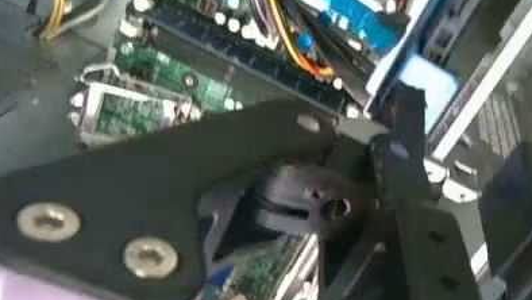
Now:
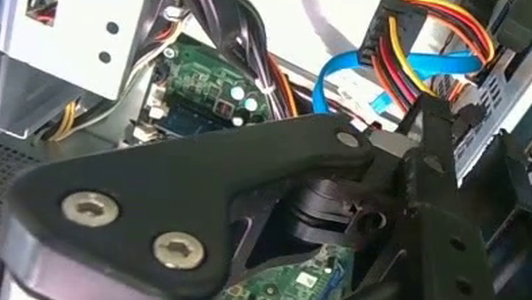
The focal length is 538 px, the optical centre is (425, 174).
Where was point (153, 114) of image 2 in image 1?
[139, 6]
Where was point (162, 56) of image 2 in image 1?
out of view
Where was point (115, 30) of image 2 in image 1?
out of view
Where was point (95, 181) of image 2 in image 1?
on the gripper
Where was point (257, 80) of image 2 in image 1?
out of view
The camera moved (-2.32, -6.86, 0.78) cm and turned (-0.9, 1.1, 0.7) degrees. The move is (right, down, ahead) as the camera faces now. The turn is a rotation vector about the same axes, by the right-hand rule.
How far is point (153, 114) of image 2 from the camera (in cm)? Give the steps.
Same point in image 1: (139, 6)
Lens distortion: small
Without the rotation = (139, 6) rotated by (0.9, -1.1, -0.7) degrees = (122, -2)
Disparity in y = -2 − 114 = -116 px
Pixels from centre = -2 − 174 = -176 px
Depth = (focal length × move down − pixels from centre × move ahead) / disparity = (538 × (-6.86) − (-176) × 0.78) / (-116) = (-3690.68 − (-137.28)) / (-116) = -3553.4 / (-116) = 30.6 cm
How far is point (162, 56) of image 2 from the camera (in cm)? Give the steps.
Same point in image 1: out of view, so can't triangulate
Depth by eye ≈ 30.4 cm
